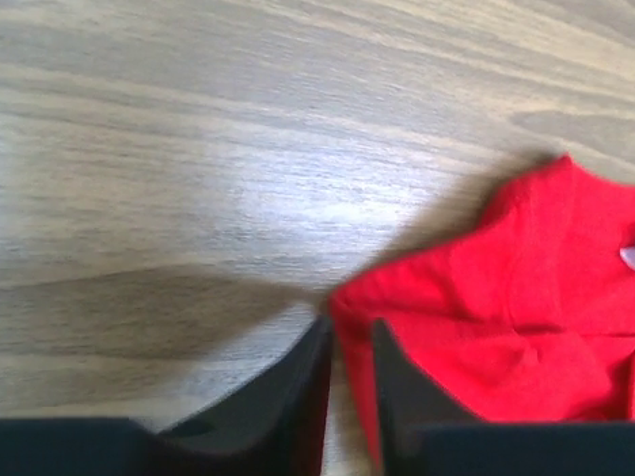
the red cloth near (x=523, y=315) forward offset from the fingertips along the gripper's axis: 3.0 centimeters
the red cloth left/right of gripper: right
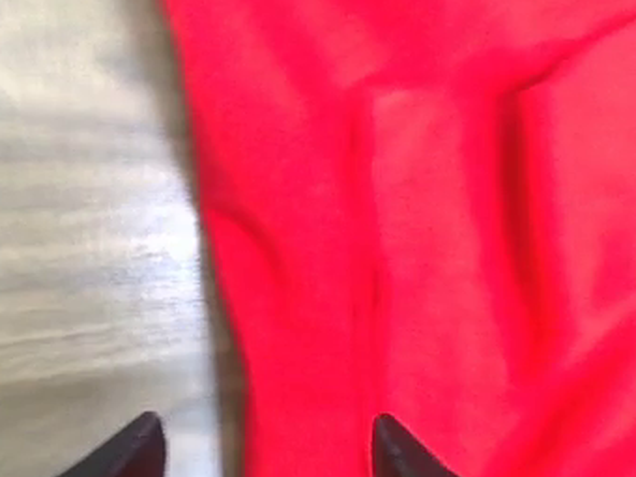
the red cloth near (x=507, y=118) forward offset from the fingertips along the gripper's axis: 11.3 centimeters
the red cloth left/right of gripper: right
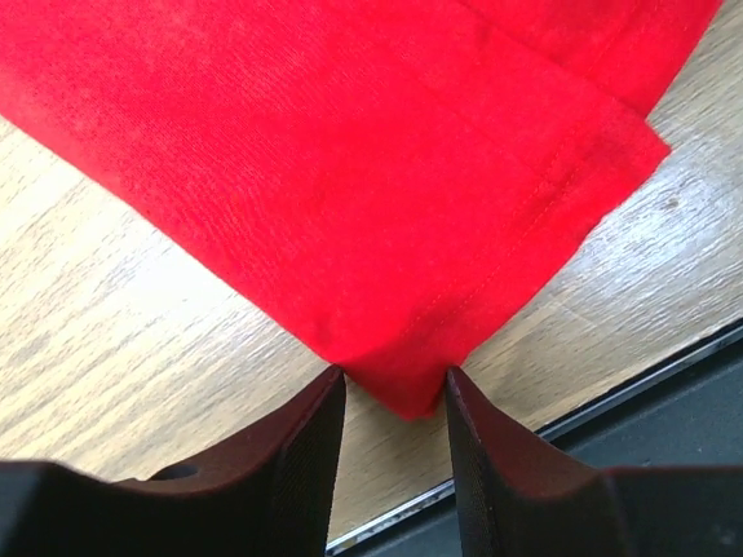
the red cloth near (x=388, y=168) forward offset from the fingertips along the gripper's axis: 3.8 centimeters
